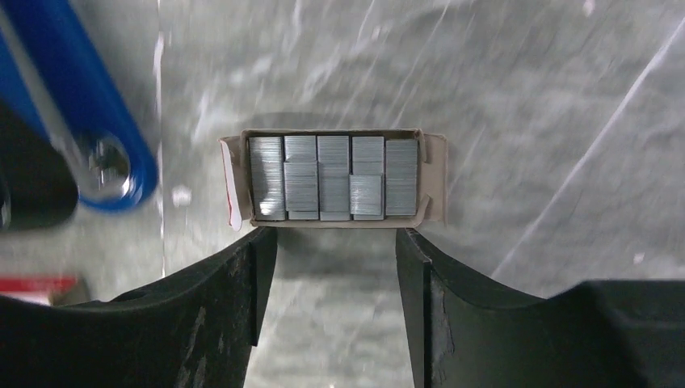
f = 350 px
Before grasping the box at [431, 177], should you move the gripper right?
Yes.
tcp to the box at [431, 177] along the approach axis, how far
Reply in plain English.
About 16 millimetres.
